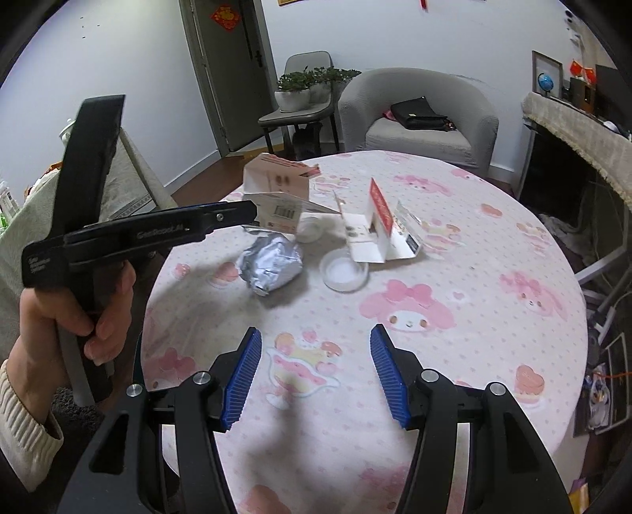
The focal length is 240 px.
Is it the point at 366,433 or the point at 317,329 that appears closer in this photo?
the point at 366,433

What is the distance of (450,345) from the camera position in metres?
0.147

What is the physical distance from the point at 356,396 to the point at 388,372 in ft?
0.213

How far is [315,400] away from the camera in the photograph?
139 mm

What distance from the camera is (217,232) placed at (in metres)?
0.285

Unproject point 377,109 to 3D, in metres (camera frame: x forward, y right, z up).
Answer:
(1.094, 0.342, 0.857)

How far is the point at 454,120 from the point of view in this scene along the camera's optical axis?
2.992 feet

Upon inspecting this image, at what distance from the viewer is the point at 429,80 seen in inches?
37.76

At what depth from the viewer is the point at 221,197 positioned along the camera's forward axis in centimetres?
152.8

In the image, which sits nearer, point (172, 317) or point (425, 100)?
point (172, 317)

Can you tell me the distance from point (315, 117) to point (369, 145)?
1.327 ft

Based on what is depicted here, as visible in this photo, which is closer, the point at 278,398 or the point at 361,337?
the point at 278,398

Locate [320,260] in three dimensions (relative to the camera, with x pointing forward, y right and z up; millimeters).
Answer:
(225, 5, 6)

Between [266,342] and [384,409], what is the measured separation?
97 mm

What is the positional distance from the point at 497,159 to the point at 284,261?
1.714 metres

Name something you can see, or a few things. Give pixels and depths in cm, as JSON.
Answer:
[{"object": "lid", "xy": [344, 271], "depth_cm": 21.1}, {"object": "tilted cardboard box", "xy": [276, 186], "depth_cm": 19.2}]

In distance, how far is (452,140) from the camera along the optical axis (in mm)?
841

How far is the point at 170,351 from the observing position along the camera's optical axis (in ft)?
0.575
